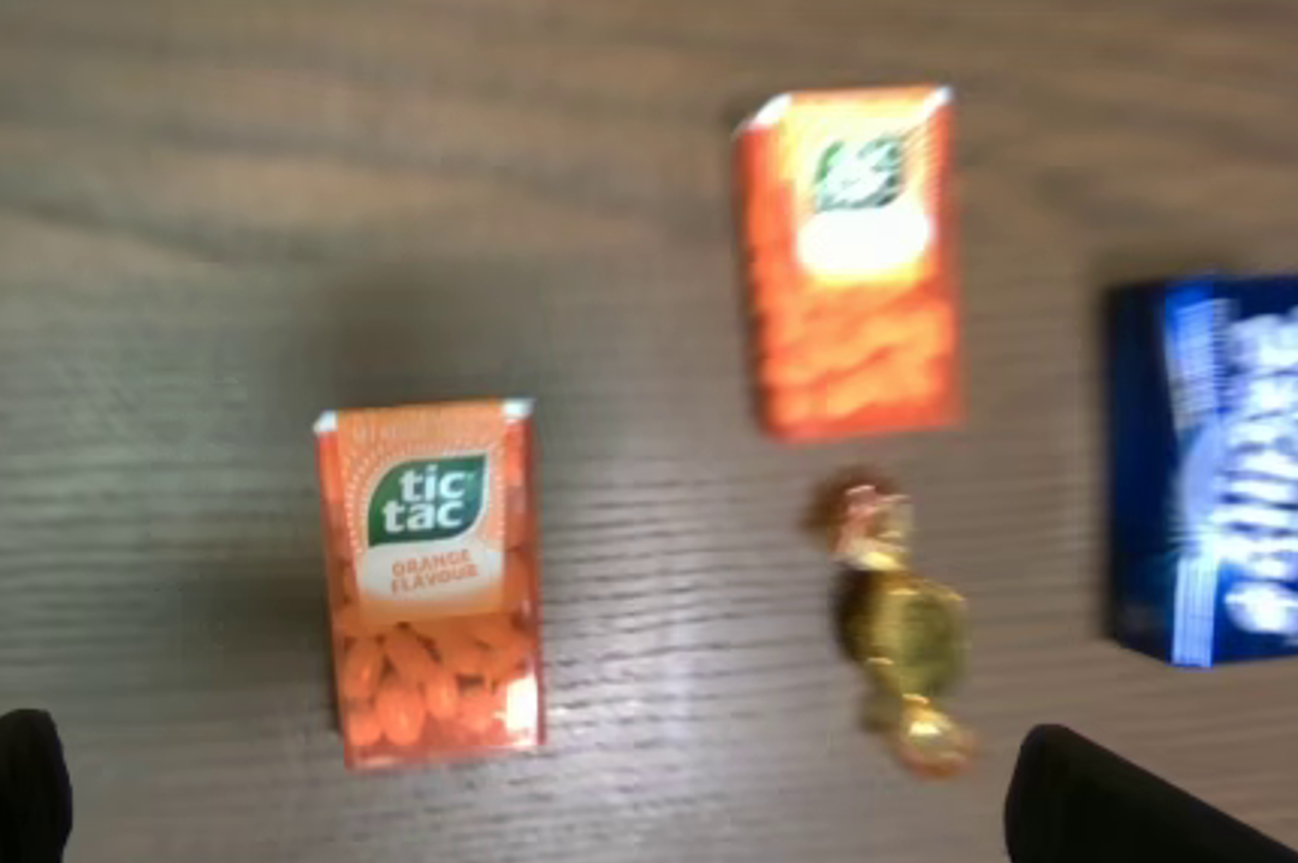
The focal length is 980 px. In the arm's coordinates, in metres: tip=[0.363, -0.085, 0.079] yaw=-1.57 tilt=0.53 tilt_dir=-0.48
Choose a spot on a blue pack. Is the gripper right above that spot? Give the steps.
Blue pack: pixel (1233, 429)
Going straight down, the gripper lands at: (430, 623)
Gap right in the picture ≈ 0.153 m
Gap up in the picture ≈ 0.037 m
Picture right, in the arm's axes = (cos(yaw), sin(yaw)) = (cos(-1.57), sin(-1.57)) = (0.001, -1.000)
Picture up, in the arm's axes = (-sin(yaw), cos(yaw)) = (1.000, 0.001)
Move = gap right × picture right + gap up × picture up = 0.153 × (0.001, -1.000) + 0.037 × (1.000, 0.001) = (0.037, -0.153) m
Target = tip + move = (0.363, -0.085) + (0.037, -0.153) = (0.400, -0.238) m
Distance to move = √(0.037² + (-0.153)²) = 0.157 m
Lined up (within 0.02 m)? 0.157 ≥ 0.02, so no
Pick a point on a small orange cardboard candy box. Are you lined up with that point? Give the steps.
Small orange cardboard candy box: pixel (427, 466)
Going straight down, the gripper lands at: (430, 623)
Gap right in the picture ≈ -0.001 m
Gap up in the picture ≈ 0.028 m
Picture right, in the arm's axes = (cos(yaw), sin(yaw)) = (cos(-1.57), sin(-1.57)) = (0.001, -1.000)
Picture up, in the arm's axes = (-sin(yaw), cos(yaw)) = (1.000, 0.001)
Move = gap right × picture right + gap up × picture up = -0.001 × (0.001, -1.000) + 0.028 × (1.000, 0.001) = (0.028, 0.001) m
Target = tip + move = (0.363, -0.085) + (0.028, 0.001) = (0.391, -0.084) m
Distance to move = √(0.028² + 0.001²) = 0.028 m
Lined up (within 0.02 m)? 0.028 ≥ 0.02, so no
